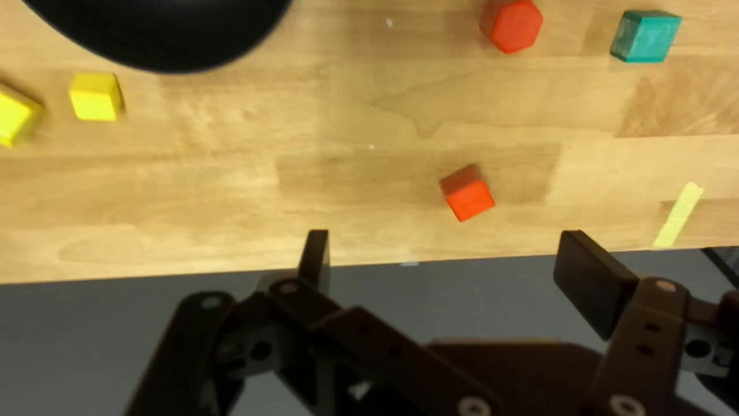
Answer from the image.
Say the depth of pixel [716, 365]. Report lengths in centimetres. 11.4cm or so.
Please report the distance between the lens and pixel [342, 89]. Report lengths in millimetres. Looks like 348mm.
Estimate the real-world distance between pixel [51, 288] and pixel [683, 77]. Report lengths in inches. approx 48.4in
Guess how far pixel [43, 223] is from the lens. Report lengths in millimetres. 400mm or so.
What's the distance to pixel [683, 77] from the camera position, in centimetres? 36.8cm, roughly.
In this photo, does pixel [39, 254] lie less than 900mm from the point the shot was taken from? yep
